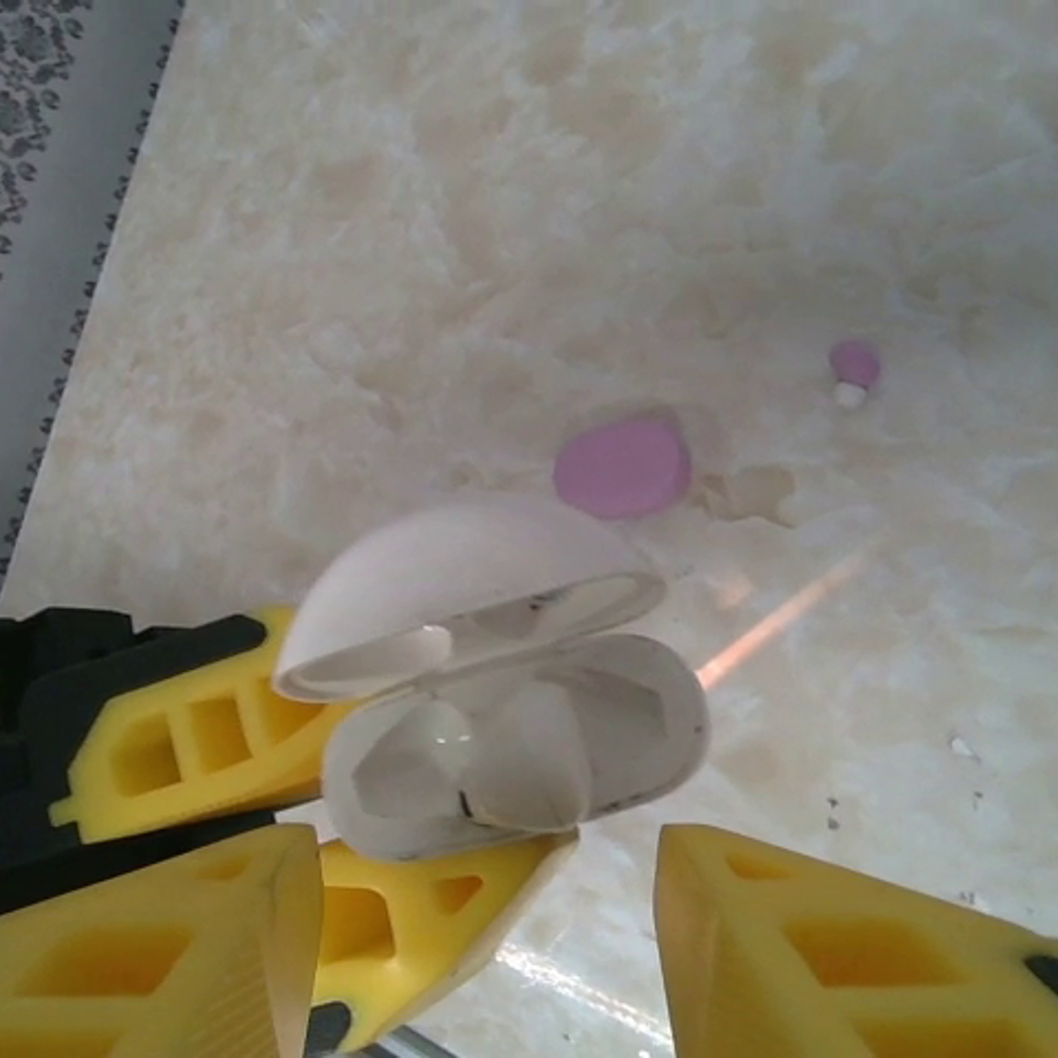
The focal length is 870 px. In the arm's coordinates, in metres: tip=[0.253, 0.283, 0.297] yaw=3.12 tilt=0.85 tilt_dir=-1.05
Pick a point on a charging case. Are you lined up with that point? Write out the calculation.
Charging case: pixel (510, 721)
Going straight down, the gripper lands at: (858, 789)
Error right in the picture ~ -0.001 m
Error up in the picture ~ 0.015 m
Picture right, in the arm's axes = (cos(yaw), sin(yaw)) = (cos(3.12), sin(3.12)) = (-1.000, 0.022)
Picture up, in the arm's axes = (-sin(yaw), cos(yaw)) = (-0.022, -1.000)
Move = error right * picture right + error up * picture up = -0.001 * (-1.000, 0.022) + 0.015 * (-0.022, -1.000) = (0.001, -0.015) m
New position = tip + move = (0.253, 0.283) + (0.001, -0.015) = (0.254, 0.268) m
Distance to move = sqrt(0.001**2 + (-0.015)**2) = 0.015 m
Lined up (within 0.02 m)? 0.015 < 0.02, so yes
